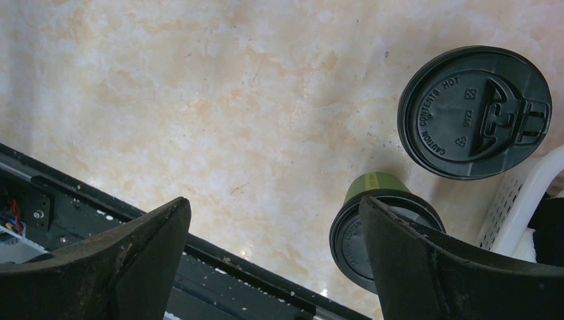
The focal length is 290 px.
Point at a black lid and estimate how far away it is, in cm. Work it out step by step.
Pixel: (475, 113)
Edges: (458, 48), (490, 176)
Apparent size = √((490 - 458)² + (176 - 48)²) = 132 px
Physical size ≈ 8.6 cm
Depth = focal length · physical size / apparent size = 290 · 8.6 / 132 = 18.9 cm
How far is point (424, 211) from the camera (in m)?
0.212
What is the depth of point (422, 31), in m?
0.280
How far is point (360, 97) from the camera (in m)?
0.309
